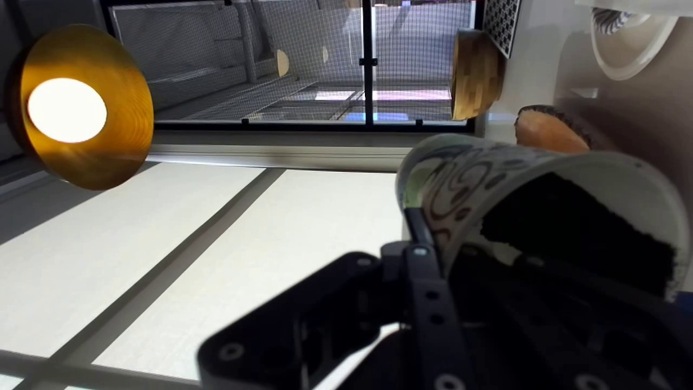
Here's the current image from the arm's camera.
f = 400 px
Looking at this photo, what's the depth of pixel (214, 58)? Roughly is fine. The distance between the lens and pixel (214, 58) is 2688 mm.
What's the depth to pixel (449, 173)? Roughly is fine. The distance between the lens and pixel (449, 173) is 161 mm.
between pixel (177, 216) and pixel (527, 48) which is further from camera Of pixel (177, 216) and pixel (527, 48), the more remote from the camera is pixel (177, 216).
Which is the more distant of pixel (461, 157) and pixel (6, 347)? When pixel (461, 157) and pixel (6, 347) are compared by camera distance, the farther is pixel (6, 347).
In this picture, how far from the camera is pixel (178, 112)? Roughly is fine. From where the picture was taken, pixel (178, 112) is about 2354 mm away.
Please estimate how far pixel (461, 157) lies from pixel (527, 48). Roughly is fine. Between pixel (461, 157) and pixel (527, 48), the distance is 885 mm.
